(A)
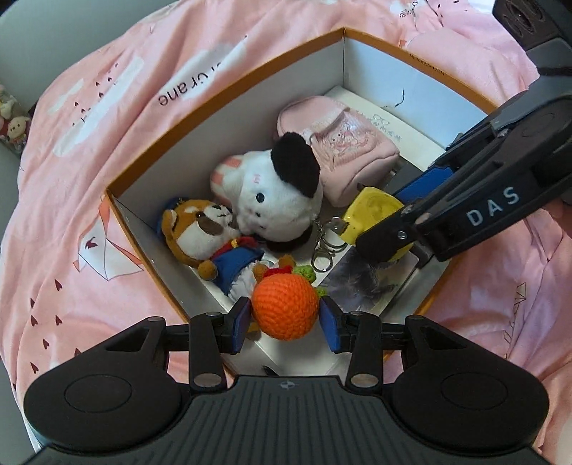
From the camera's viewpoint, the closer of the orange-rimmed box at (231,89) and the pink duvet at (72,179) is the orange-rimmed box.
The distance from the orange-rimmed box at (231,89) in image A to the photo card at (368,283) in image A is 18.2 cm.
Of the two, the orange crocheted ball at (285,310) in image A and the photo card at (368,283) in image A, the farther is the photo card.
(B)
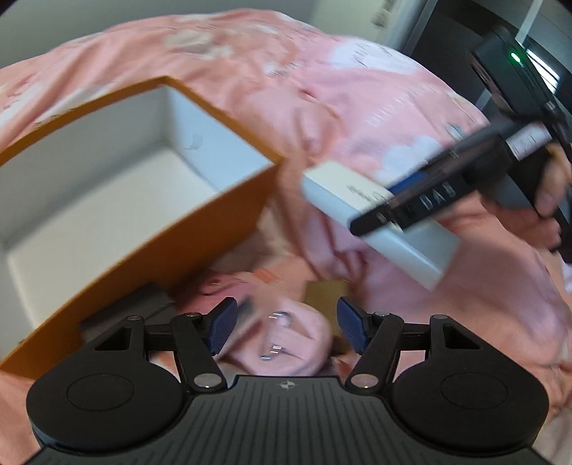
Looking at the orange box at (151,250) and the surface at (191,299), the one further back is the surface at (191,299).
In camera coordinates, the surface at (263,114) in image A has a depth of 22.4 cm.
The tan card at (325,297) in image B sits 23.6 cm from the camera.
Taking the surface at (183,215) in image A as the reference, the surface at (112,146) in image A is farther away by 7.5 cm.
